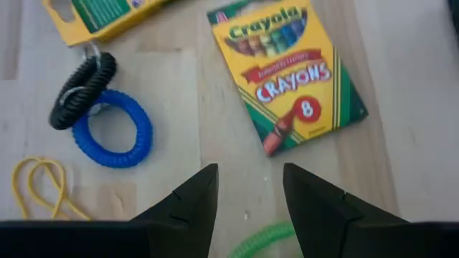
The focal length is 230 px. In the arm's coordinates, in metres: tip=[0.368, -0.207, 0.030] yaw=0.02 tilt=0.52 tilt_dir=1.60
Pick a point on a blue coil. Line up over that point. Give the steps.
Blue coil: pixel (112, 160)
Going straight down, the gripper lands at: (247, 171)
Offset right in the picture ≈ -0.086 m
Offset up in the picture ≈ 0.007 m
Picture right, in the arm's axes = (cos(yaw), sin(yaw)) = (cos(0.02), sin(0.02)) = (1.000, 0.020)
Picture up, in the arm's axes = (-sin(yaw), cos(yaw)) = (-0.020, 1.000)
Move = offset right · picture right + offset up · picture up = -0.086 · (1.000, 0.020) + 0.007 · (-0.020, 1.000) = (-0.086, 0.005) m
New position = tip + move = (0.368, -0.207) + (-0.086, 0.005) = (0.282, -0.202) m
Length of the move = √((-0.086)² + 0.005²) = 0.086 m
Already lined up (within 0.02 m)? 0.086 ≥ 0.02, so no
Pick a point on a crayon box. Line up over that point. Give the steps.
Crayon box: pixel (303, 102)
Going straight down, the gripper lands at: (247, 171)
Offset right in the picture ≈ 0.036 m
Offset up in the picture ≈ 0.042 m
Picture right, in the arm's axes = (cos(yaw), sin(yaw)) = (cos(0.02), sin(0.02)) = (1.000, 0.020)
Picture up, in the arm's axes = (-sin(yaw), cos(yaw)) = (-0.020, 1.000)
Move = offset right · picture right + offset up · picture up = 0.036 · (1.000, 0.020) + 0.042 · (-0.020, 1.000) = (0.035, 0.043) m
New position = tip + move = (0.368, -0.207) + (0.035, 0.043) = (0.403, -0.164) m
Length of the move = √(0.035² + 0.043²) = 0.055 m
Already lined up (within 0.02 m)? 0.055 ≥ 0.02, so no
